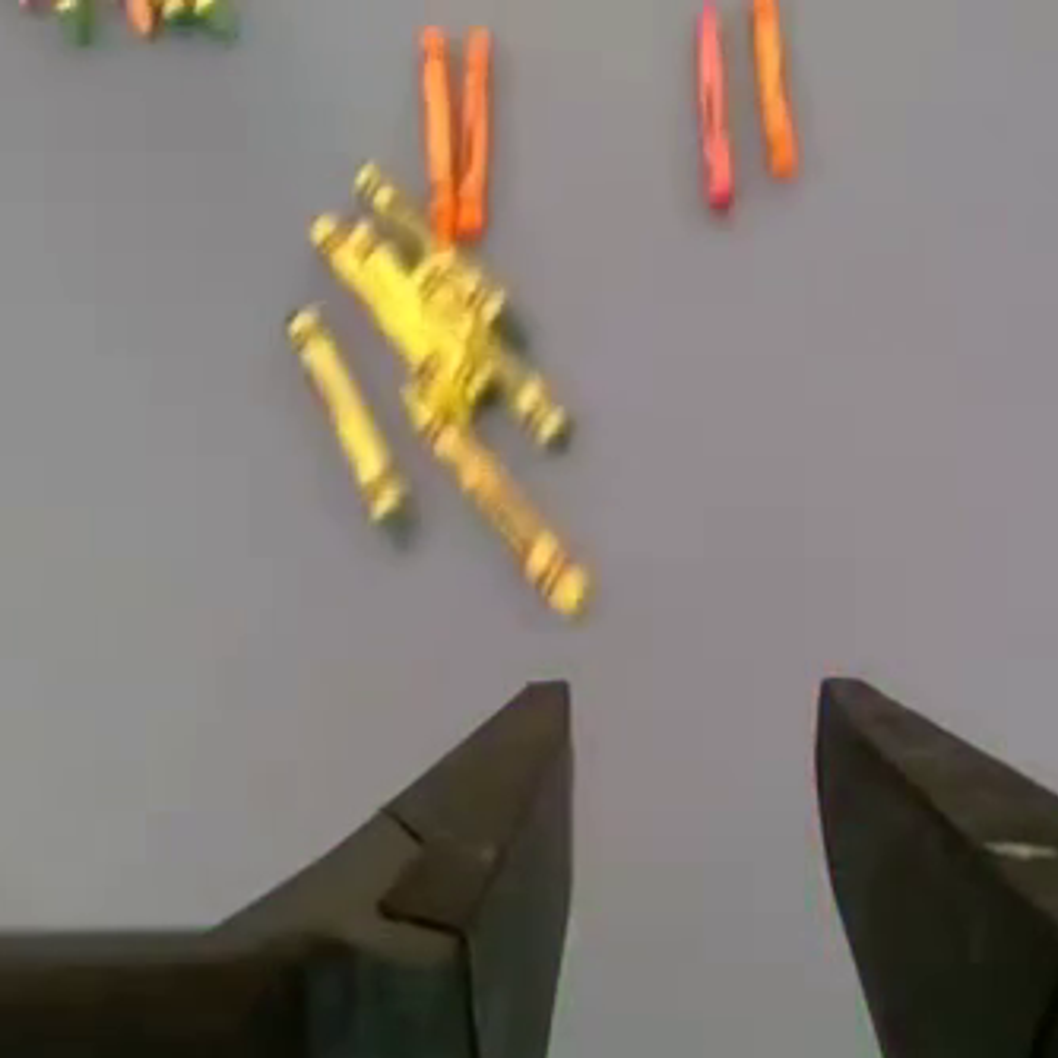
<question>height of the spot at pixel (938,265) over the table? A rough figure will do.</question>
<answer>0 mm.</answer>
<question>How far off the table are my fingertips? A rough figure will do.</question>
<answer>171 mm.</answer>
